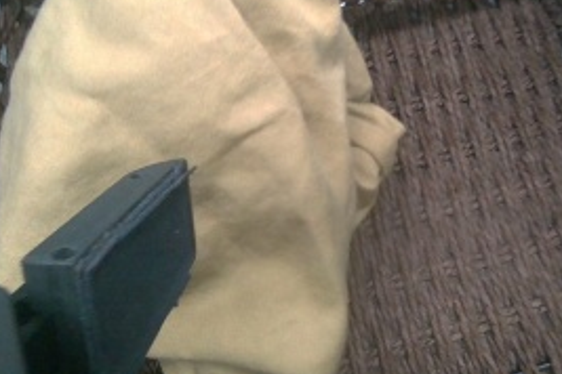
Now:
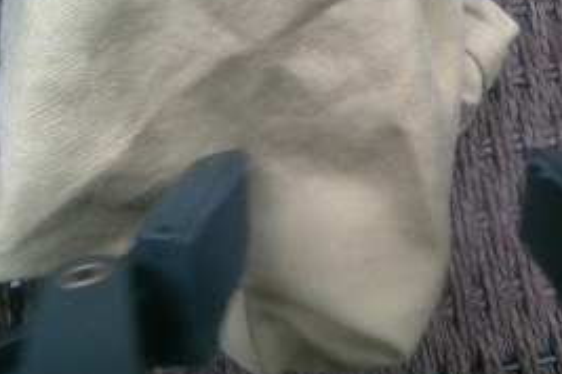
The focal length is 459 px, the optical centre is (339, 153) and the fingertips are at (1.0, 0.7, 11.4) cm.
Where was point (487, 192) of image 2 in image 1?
[400, 257]
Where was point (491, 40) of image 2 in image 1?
[382, 140]
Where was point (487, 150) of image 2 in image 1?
[398, 221]
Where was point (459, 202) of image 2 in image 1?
[378, 267]
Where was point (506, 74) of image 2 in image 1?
[408, 159]
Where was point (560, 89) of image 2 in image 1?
[453, 167]
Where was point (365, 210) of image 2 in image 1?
[284, 284]
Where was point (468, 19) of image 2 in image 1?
[362, 126]
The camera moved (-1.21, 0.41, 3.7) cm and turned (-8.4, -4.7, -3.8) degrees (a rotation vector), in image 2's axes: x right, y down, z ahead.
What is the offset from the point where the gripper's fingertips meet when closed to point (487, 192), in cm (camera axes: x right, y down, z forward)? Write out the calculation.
In image 1: (400, 257)
Lens distortion: small
With the camera's turn undone = (400, 257) rotated by (8.4, 4.7, 3.8) degrees = (432, 194)
Disparity in x = 432 - 487 = -55 px
Pixels from centre = 432 - 339 = 93 px
Depth = (focal length × move right - pixels from centre × move ahead) / disparity = (459 × (-1.21) - 93 × 3.7) / (-55) = (-555.39 - 344.1) / (-55) = -899.49 / (-55) = 16.4 cm
Right of the camera = (x - centre x) × depth / focal length = (487 - 339) × 16.4 / 459 = 5.3 cm
Down from the camera = (y - centre y) × depth / focal length = (192 - 153) × 16.4 / 459 = 1.4 cm
From the fingertips = (right, down, depth) - fingertips = (5.3, 1.4, 16.4) - (1.0, 0.7, 11.4) = (4.3, 0.7, 5.0) cm
Between the fingers? no
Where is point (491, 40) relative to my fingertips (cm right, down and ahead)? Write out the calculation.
In image 1: (382, 140)
Lens distortion: small
With the camera's turn undone = (382, 140) rotated by (8.4, 4.7, 3.8) degrees = (424, 76)
Disparity in x = 424 - 491 = -67 px
Pixels from centre = 424 - 339 = 85 px
Depth = (focal length × move right - pixels from centre × move ahead) / disparity = (459 × (-1.21) - 85 × 3.7) / (-67) = (-555.39 - 314.5) / (-67) = -869.89 / (-67) = 13.0 cm
Right of the camera = (x - centre x) × depth / focal length = (491 - 339) × 13.0 / 459 = 4.3 cm
Down from the camera = (y - centre y) × depth / focal length = (40 - 153) × 13.0 / 459 = -3.2 cm
From the fingertips = (right, down, depth) - fingertips = (4.3, -3.2, 13.0) - (1.0, 0.7, 11.4) = (3.3, -3.9, 1.6) cm
Between the fingers? no
